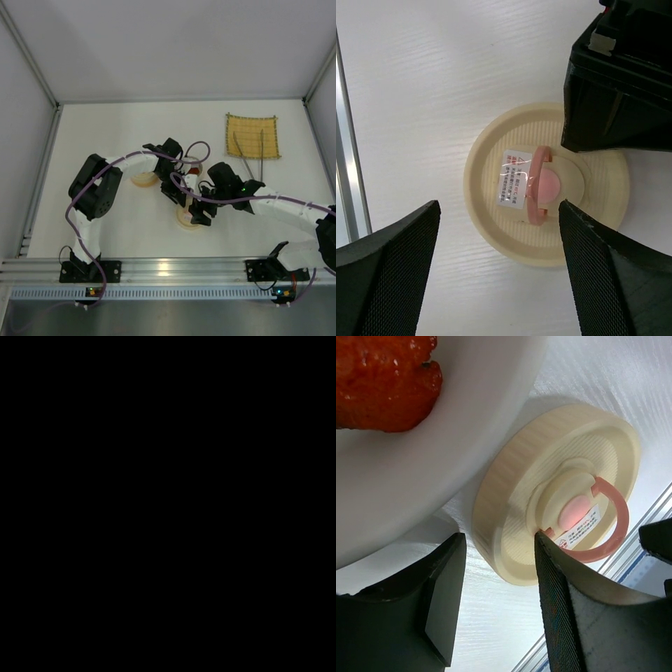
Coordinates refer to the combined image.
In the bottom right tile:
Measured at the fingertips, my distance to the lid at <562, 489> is 1.7 in.
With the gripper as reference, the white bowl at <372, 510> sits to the left.
